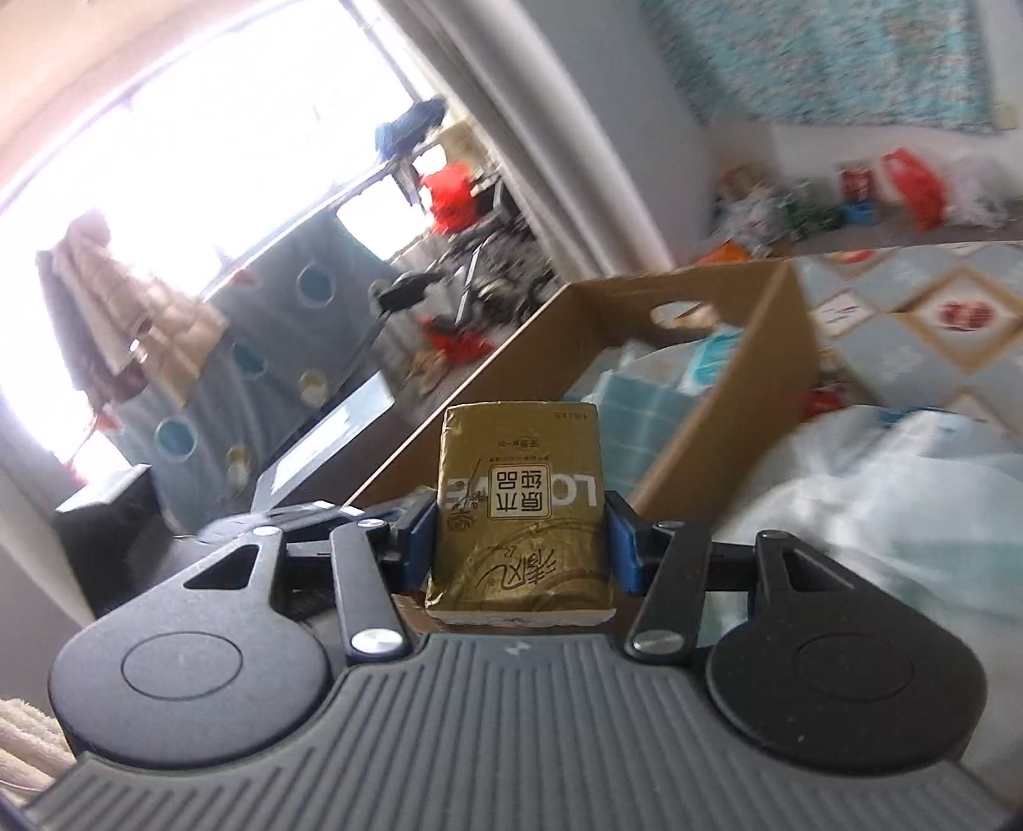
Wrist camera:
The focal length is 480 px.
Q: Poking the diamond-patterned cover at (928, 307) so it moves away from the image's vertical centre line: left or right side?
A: Left.
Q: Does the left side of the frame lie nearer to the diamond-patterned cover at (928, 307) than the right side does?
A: No.
